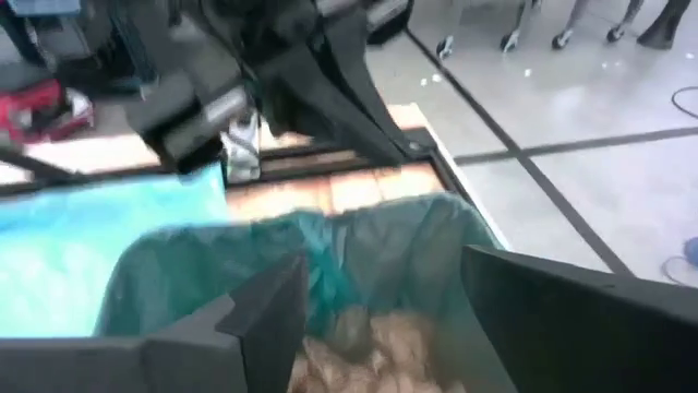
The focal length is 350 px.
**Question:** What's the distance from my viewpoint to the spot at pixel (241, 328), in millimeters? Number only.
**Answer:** 63

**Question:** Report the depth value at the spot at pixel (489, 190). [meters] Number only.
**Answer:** 1.689

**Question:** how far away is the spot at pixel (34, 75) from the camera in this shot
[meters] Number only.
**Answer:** 1.758

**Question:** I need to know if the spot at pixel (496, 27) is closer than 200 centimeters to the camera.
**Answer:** No

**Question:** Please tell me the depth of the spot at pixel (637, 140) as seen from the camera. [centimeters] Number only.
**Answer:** 197.8

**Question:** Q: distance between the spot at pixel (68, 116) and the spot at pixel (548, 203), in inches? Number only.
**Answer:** 100.3

